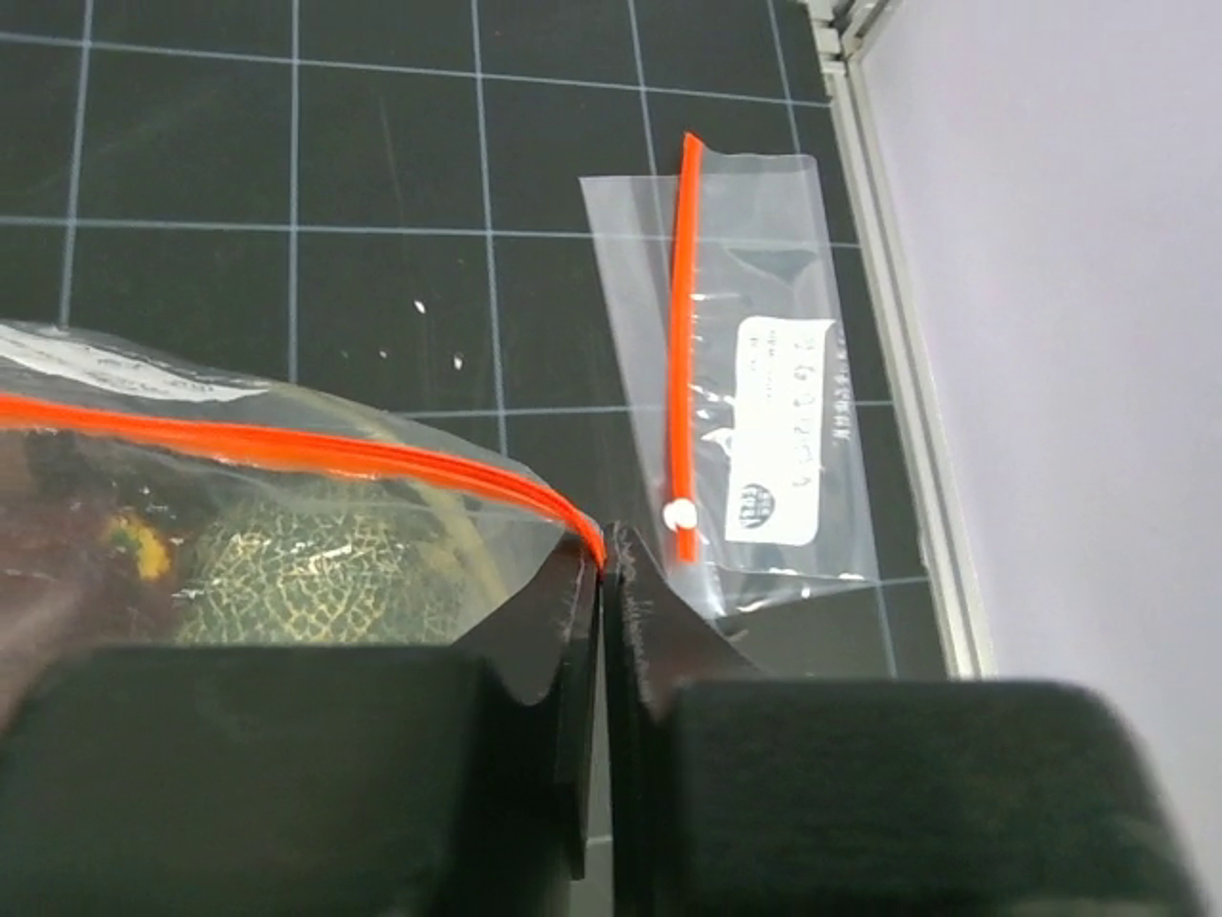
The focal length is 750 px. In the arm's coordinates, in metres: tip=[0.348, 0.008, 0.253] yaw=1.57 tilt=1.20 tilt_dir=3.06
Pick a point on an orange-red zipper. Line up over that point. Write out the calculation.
Orange-red zipper: at (694, 151)
Where the gripper would land: (504, 639)
Gap right in the image ~ 0.102 m
Gap up in the image ~ 0.302 m
Image right, in the arm's axes = (cos(yaw), sin(yaw)) = (cos(1.57), sin(1.57)) = (0.001, 1.000)
Image up, in the arm's axes = (-sin(yaw), cos(yaw)) = (-1.000, 0.001)
Move = gap right * image right + gap up * image up = 0.102 * (0.001, 1.000) + 0.302 * (-1.000, 0.001) = (-0.302, 0.102) m
New position = tip + move = (0.348, 0.008) + (-0.302, 0.102) = (0.046, 0.110) m
Distance to move = sqrt((-0.302)**2 + 0.102**2) = 0.319 m
Lined up already (within 0.02 m)? 0.319 >= 0.02, so no
